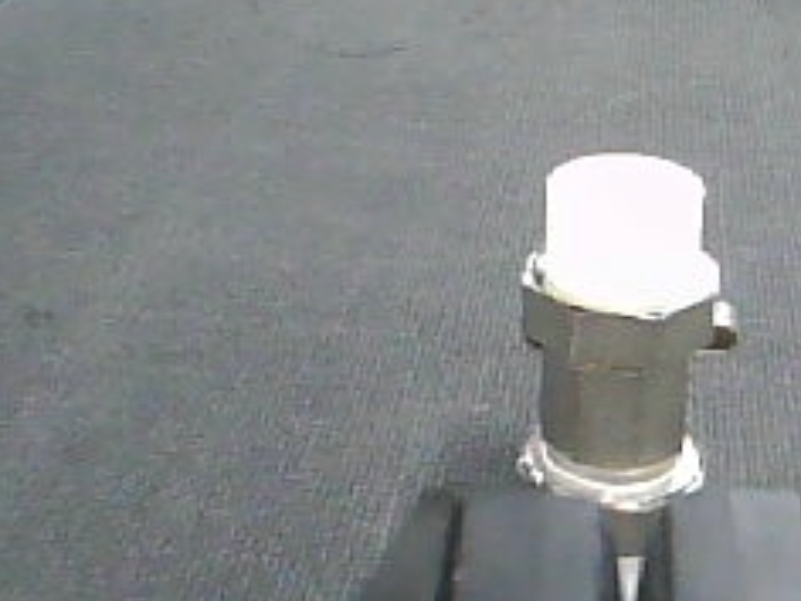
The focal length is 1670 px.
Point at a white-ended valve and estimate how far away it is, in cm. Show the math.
Pixel: (626, 303)
Edges: (625, 511), (632, 154)
Span in pixels = √((632 − 625)² + (511 − 154)²) = 357 px
True span ≈ 7.8 cm
Depth = focal length × true span ÷ span in pixels = 1670 × 7.8 ÷ 357 = 36.5 cm
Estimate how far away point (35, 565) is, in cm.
36.9
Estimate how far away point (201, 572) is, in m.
0.370
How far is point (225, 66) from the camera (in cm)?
68.0
